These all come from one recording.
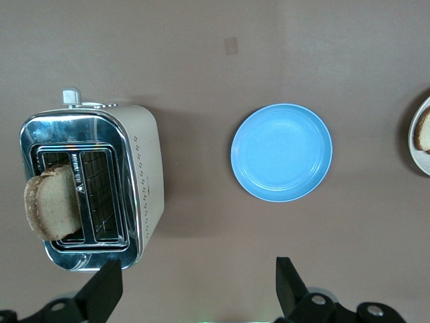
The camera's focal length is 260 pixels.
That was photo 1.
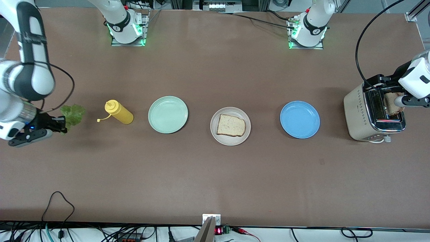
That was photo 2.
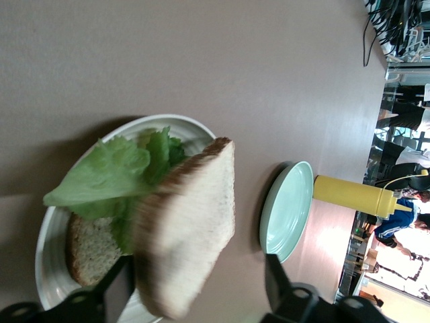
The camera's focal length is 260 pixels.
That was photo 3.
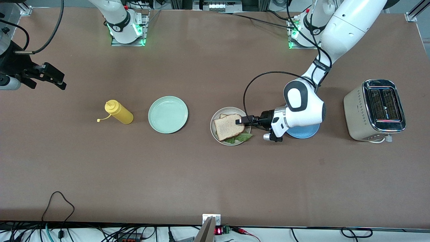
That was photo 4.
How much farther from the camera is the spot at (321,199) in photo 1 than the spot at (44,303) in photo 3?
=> 39.1 centimeters
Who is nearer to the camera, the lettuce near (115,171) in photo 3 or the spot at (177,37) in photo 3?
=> The lettuce near (115,171) in photo 3
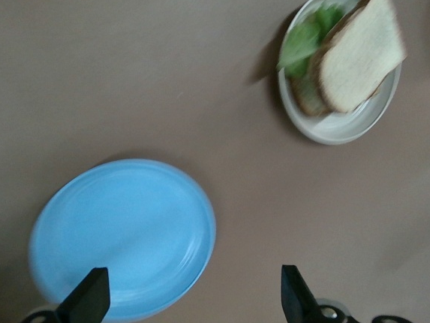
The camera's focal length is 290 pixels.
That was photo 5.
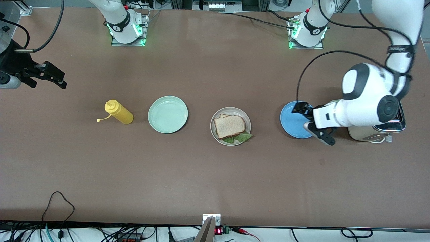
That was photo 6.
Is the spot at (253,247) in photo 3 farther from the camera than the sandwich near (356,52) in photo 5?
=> Yes
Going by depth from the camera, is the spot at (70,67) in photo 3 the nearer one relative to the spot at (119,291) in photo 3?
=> No
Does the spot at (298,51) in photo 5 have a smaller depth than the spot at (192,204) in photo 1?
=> Yes
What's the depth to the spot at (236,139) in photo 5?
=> 38.1 centimeters
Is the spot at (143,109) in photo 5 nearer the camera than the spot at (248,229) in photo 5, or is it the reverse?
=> The spot at (143,109) in photo 5
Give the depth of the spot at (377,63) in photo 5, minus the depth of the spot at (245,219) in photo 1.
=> -21.8 centimeters
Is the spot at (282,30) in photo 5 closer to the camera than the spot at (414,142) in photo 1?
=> Yes
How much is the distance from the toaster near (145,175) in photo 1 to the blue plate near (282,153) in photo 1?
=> 27.4 centimeters
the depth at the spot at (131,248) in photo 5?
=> 35.4 centimeters
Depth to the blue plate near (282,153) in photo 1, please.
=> 52.7 centimeters
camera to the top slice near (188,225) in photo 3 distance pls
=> 15.9 centimeters
